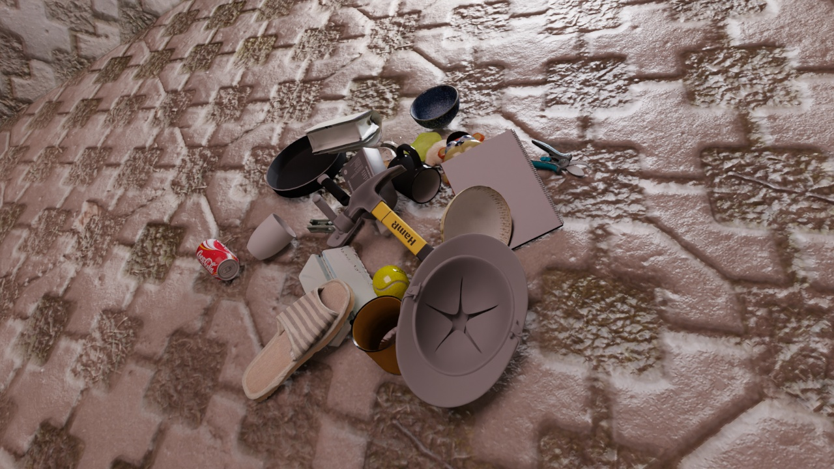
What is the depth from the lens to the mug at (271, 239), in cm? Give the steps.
Opposite edges: (251, 255), (286, 223)
Real size across the line of sight ≈ 10.3 cm
Size in pixels = √((286 − 251)² + (255 − 223)²) = 47 px
Focal length ≈ 600 px
Depth = focal length × real size ÷ size in pixels = 600 × 10.3 ÷ 47 = 131.5 cm
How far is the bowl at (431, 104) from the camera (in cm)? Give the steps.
Opposite edges: (410, 107), (459, 107)
Real size across the line of sight ≈ 10.9 cm
Size in pixels = 459 − 410 = 49 px
Depth = focal length × real size ÷ size in pixels = 600 × 10.9 ÷ 49 = 133.5 cm
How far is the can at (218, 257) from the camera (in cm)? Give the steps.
Opposite edges: (201, 242), (235, 277)
Real size across the line of sight ≈ 10.7 cm
Size in pixels = √((235 − 201)² + (277 − 242)²) = 49 px
Depth = focal length × real size ÷ size in pixels = 600 × 10.7 ÷ 49 = 131.0 cm
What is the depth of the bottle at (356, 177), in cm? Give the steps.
Opposite edges: (353, 155), (390, 233)
Real size across the line of sight ≈ 17.4 cm
Size in pixels = √((390 − 353)² + (233 − 155)²) = 86 px
Depth = focal length × real size ÷ size in pixels = 600 × 17.4 ÷ 86 = 121.4 cm
